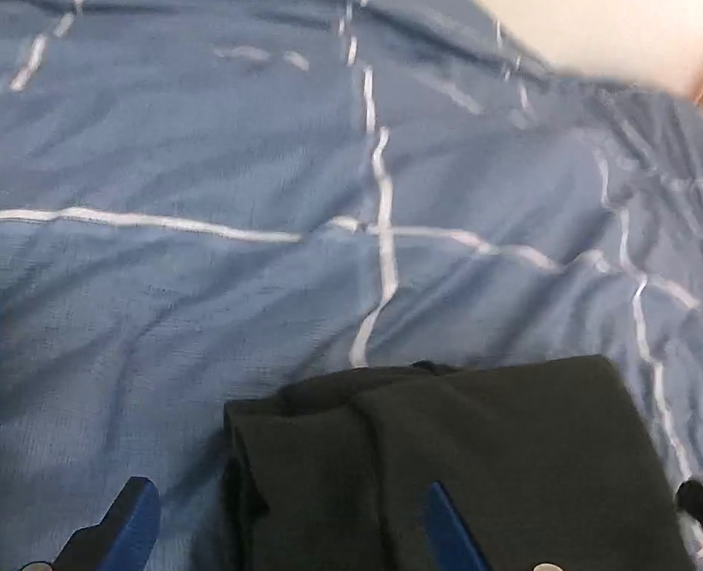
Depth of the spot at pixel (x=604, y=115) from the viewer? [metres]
It's roughly 0.800 metres from the lens.
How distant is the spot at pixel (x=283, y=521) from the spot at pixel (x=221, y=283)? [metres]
0.144 metres or so.
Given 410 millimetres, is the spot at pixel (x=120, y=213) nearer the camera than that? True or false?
True.
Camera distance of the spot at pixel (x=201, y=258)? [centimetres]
It's roughly 25.1 centimetres from the lens.
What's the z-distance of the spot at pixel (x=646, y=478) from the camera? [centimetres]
I'd say 19.3 centimetres.
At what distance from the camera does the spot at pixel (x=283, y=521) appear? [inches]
Maybe 5.4 inches.
